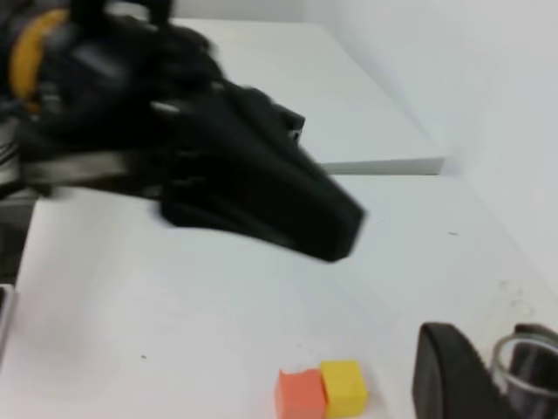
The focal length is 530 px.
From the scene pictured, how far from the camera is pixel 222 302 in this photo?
572 mm

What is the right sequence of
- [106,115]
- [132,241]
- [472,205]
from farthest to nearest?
[472,205], [132,241], [106,115]

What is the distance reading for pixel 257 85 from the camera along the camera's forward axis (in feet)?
3.436

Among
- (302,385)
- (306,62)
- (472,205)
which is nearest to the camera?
(302,385)

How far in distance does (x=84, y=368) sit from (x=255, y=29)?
3.361 feet

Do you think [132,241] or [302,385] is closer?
[302,385]

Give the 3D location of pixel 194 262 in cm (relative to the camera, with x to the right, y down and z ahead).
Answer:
(-8.7, 4.3, 61.5)

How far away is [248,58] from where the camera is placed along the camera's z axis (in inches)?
45.45

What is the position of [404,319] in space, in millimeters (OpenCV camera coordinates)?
(148, 104, 588)

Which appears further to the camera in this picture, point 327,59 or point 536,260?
point 327,59

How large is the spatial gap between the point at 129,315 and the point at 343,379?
224mm

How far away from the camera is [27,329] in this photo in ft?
1.679

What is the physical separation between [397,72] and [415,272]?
56.8 cm

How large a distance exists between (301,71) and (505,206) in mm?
550

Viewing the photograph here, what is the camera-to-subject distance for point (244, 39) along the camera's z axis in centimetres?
123.6

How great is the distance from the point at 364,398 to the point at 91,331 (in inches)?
10.50

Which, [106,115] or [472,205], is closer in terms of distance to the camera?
[106,115]

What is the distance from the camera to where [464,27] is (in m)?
0.857

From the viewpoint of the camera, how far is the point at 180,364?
50.3 centimetres

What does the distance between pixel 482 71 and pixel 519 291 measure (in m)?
0.354

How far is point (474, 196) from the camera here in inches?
32.03

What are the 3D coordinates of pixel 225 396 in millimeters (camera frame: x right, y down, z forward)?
(-40, 155, 482)

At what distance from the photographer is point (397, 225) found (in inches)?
28.59
